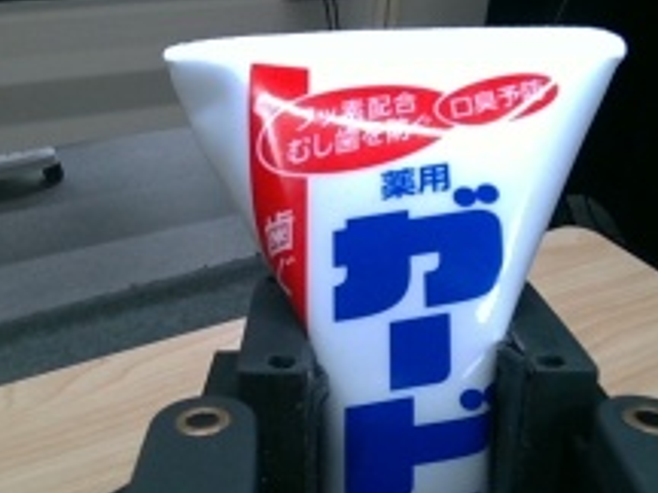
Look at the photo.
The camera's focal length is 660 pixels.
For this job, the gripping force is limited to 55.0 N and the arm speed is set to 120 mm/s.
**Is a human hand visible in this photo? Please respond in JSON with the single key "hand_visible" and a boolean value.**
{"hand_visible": false}

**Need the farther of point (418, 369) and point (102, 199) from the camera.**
point (102, 199)

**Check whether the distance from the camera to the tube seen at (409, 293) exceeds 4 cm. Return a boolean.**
true

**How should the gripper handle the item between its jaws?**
Gently, without squeezing hard.

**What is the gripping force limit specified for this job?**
The gripping force limit is 55.0 N.

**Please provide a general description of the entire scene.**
A white tube with blue and red Japanese lettering stands between the dark jaws of a gripper, with its broad flat end facing upward. Behind it are a light wood-grain surface and a grey floor. Part of a light-coloured leg with a dark tip is visible at the left edge.

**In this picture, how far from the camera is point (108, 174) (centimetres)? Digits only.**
173.6

